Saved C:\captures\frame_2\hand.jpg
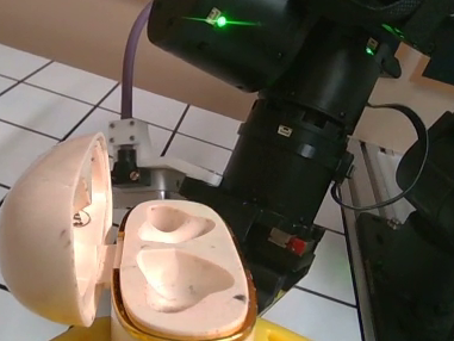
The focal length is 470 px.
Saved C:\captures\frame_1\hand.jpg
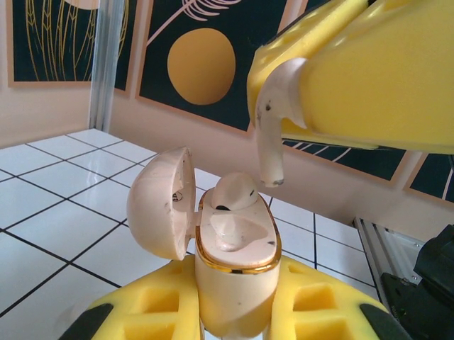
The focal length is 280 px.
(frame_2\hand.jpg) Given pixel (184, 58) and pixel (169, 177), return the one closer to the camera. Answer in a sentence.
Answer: Of pixel (184, 58) and pixel (169, 177), nearest the camera position is pixel (184, 58).
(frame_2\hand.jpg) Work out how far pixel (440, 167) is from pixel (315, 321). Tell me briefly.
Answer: The 3D distance between pixel (440, 167) and pixel (315, 321) comes to 14.5 cm.
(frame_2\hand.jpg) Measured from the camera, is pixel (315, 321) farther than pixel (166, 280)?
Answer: Yes.
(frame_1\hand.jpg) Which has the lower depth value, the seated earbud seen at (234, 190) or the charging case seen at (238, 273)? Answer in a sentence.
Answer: Between the seated earbud seen at (234, 190) and the charging case seen at (238, 273), the one more in the foreground is the charging case.
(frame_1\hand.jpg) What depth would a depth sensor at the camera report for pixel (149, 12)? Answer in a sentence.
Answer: Seen from the camera, pixel (149, 12) lies at a depth of 67.7 cm.
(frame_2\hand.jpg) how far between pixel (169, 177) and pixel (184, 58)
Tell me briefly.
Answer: The straight-line distance between pixel (169, 177) and pixel (184, 58) is 7.6 cm.
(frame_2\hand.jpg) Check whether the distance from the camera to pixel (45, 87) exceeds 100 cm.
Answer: No.
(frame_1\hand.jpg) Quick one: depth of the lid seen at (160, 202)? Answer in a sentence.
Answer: Along the camera's viewing axis, the lid seen at (160, 202) is 6.6 cm out.
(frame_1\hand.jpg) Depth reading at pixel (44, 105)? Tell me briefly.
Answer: In camera coordinates, pixel (44, 105) has a depth of 62.1 cm.
